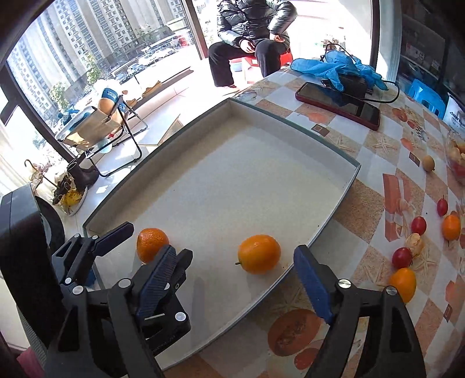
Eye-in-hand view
For a two-finger grasp, how wide is the smooth orange fruit seen at x=259, y=254? Give it in millimeters. Digits only.

36

